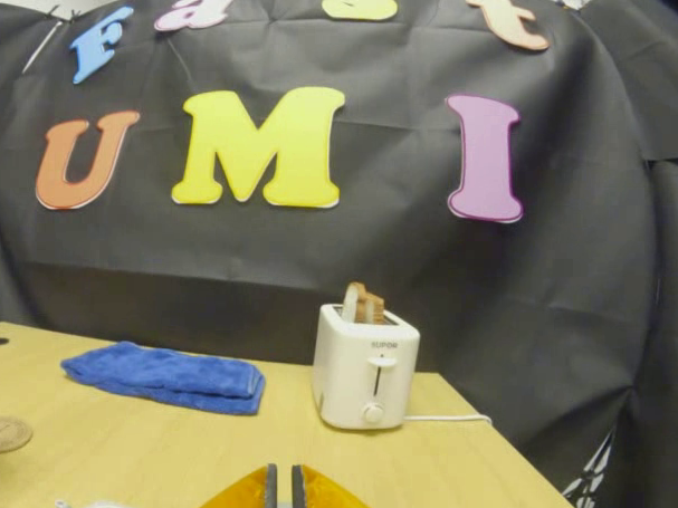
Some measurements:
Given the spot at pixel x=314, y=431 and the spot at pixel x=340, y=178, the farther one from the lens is the spot at pixel x=340, y=178.
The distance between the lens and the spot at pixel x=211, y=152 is 69.1 centimetres.
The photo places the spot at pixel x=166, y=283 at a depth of 66.7 centimetres.
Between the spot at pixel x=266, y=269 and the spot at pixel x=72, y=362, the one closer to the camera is the spot at pixel x=72, y=362.
